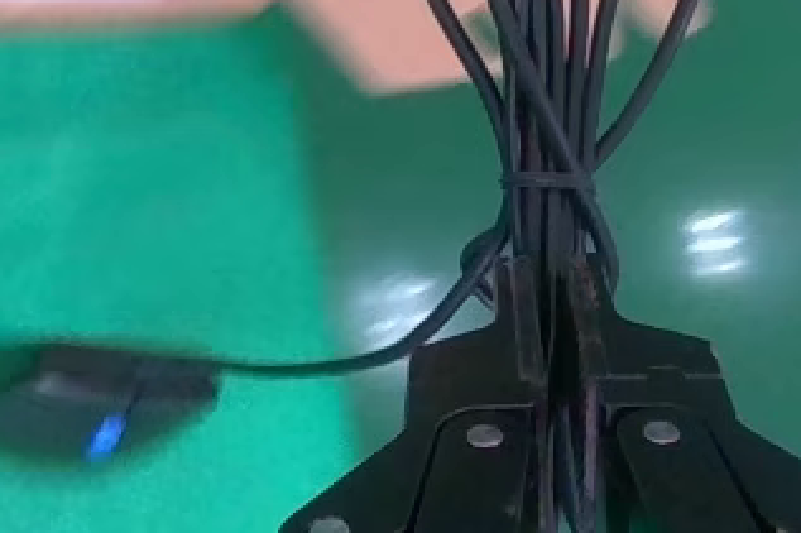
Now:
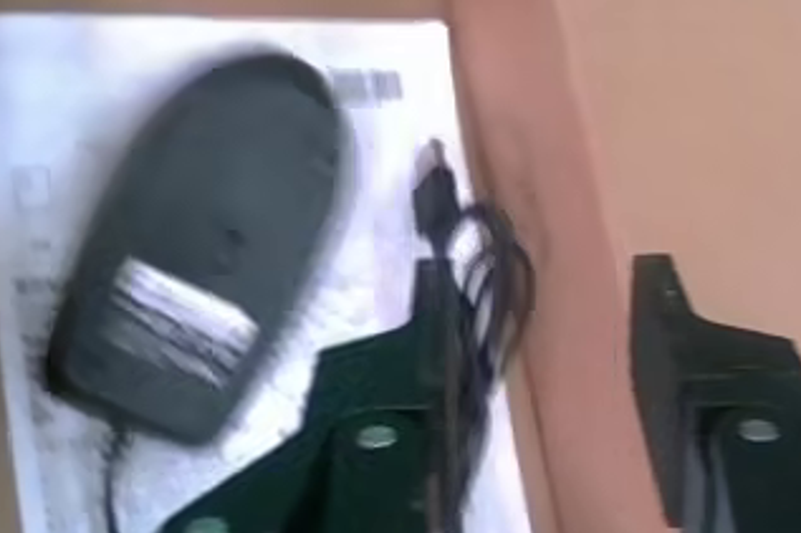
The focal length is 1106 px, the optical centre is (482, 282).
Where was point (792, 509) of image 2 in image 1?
on the gripper
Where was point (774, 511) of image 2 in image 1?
on the gripper
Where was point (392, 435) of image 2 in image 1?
on the gripper
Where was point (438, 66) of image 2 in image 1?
out of view
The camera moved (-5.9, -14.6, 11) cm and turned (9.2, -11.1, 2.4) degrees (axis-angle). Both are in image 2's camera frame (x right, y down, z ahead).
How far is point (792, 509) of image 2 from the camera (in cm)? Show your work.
Same point in image 1: it moves with the camera, so can't triangulate
Estimated depth ~ 9.5 cm
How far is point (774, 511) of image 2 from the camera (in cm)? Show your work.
Same point in image 1: it moves with the camera, so can't triangulate
Estimated depth ~ 9.5 cm
